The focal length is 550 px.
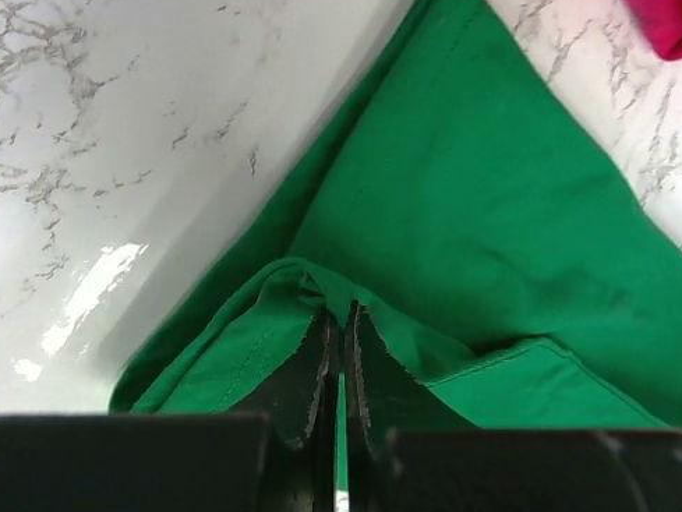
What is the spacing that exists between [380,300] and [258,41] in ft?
0.314

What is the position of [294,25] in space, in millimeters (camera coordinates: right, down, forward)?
(-12, -60, 140)

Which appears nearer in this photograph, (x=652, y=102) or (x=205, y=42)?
(x=205, y=42)

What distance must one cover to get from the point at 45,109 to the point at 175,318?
0.226 ft

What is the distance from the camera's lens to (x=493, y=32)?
161mm

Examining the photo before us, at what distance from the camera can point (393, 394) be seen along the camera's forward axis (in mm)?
87

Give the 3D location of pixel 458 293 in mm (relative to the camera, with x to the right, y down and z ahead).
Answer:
(45, 14, 210)

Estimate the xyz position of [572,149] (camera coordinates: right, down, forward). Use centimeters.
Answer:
(8.6, -4.0, 20.1)

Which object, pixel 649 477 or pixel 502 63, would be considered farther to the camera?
pixel 502 63

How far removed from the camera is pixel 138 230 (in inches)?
5.82

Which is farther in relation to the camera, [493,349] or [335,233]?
[493,349]

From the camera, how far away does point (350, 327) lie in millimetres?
125

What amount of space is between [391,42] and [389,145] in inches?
1.19

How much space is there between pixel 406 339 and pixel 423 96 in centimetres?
8.8

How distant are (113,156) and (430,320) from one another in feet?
0.419

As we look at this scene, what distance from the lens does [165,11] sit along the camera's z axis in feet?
0.411

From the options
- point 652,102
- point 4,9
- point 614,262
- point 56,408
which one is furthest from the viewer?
point 614,262

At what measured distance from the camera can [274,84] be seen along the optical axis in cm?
14.5

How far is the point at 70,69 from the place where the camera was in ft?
0.401

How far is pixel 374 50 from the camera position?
15.4 cm

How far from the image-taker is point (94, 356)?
0.160 metres

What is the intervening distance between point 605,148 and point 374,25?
0.123m

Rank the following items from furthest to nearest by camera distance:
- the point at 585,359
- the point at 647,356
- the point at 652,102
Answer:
the point at 647,356, the point at 585,359, the point at 652,102
